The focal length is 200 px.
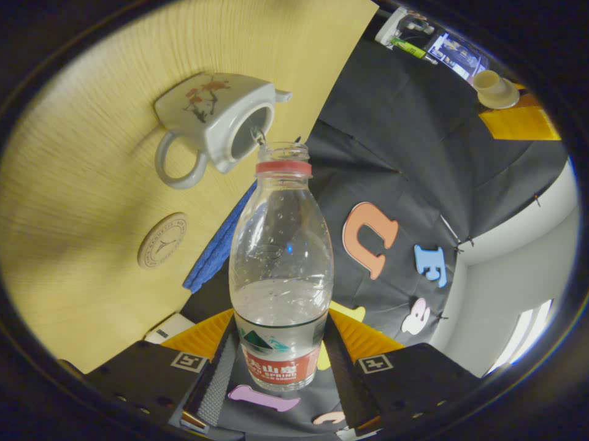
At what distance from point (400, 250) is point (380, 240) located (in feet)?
0.475

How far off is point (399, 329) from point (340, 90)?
112.5 centimetres

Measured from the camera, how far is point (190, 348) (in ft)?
0.236

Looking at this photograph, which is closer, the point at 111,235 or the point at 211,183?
the point at 111,235

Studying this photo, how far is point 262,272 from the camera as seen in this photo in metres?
0.098

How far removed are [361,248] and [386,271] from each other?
17.3 centimetres

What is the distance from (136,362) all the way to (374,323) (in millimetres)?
836

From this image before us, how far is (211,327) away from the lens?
98 millimetres

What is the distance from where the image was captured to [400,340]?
65.4cm

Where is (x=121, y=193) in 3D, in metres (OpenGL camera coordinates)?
(-0.152, 0.033, -0.129)

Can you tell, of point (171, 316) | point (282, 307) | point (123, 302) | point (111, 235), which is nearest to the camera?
point (282, 307)

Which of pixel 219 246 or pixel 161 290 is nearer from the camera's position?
pixel 161 290

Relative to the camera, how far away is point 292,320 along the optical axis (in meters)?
0.096

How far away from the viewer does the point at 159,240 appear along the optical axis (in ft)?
0.744

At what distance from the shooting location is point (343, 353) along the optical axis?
7.9cm

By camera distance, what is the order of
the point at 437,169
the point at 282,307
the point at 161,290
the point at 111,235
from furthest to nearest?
the point at 437,169
the point at 161,290
the point at 111,235
the point at 282,307

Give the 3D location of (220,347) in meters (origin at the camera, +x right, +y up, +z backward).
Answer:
(-0.037, -0.074, -0.079)

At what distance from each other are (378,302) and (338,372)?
29.89 inches

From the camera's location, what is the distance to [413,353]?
0.062 metres

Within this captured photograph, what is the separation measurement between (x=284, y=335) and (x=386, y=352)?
0.188ft

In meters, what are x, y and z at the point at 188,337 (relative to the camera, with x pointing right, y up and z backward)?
(-0.059, -0.073, -0.082)

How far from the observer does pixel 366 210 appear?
2.559 ft

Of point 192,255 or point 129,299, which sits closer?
point 129,299
